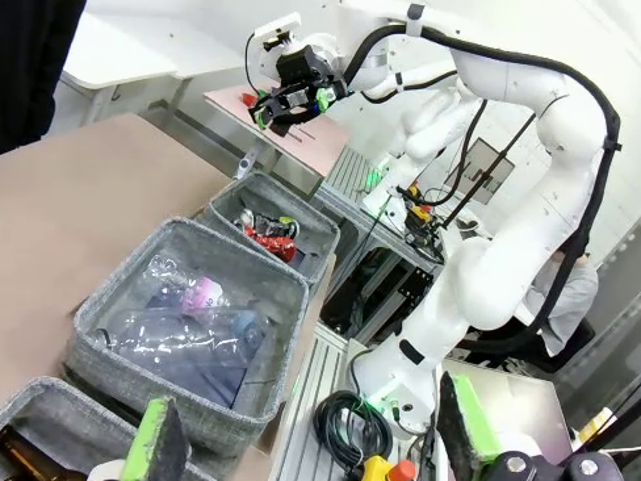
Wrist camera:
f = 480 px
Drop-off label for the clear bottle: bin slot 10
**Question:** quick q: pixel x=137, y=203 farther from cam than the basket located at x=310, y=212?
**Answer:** no

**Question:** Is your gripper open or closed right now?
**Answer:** Your gripper is open.

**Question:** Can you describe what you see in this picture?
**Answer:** Grey fabric bins holding plastic bottles and other items sit beside a brown tabletop, with a white robot arm mounted nearby and a person seated in the background.

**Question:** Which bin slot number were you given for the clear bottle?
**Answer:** The clear bottle should go in bin slot 10.

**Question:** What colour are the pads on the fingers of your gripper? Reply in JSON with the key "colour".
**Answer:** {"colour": "green"}

